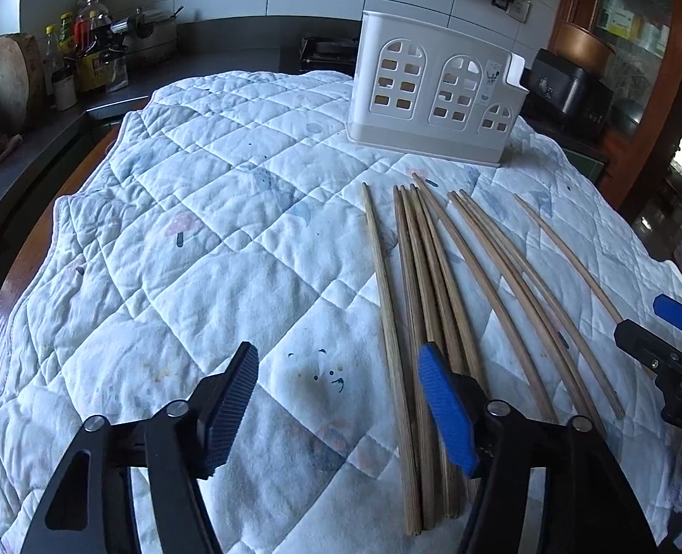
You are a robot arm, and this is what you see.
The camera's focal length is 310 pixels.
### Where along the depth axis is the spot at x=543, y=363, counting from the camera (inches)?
Maybe 6.3 in.

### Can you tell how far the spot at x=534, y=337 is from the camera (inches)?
Somewhere near 6.8 in.

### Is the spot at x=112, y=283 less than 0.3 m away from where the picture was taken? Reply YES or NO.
YES.

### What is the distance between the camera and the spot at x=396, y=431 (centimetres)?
About 13.1 cm from the camera.

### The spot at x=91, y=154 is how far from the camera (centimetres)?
The depth is 27.4 cm.

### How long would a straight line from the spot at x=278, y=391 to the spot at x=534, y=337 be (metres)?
roughly 0.162 m

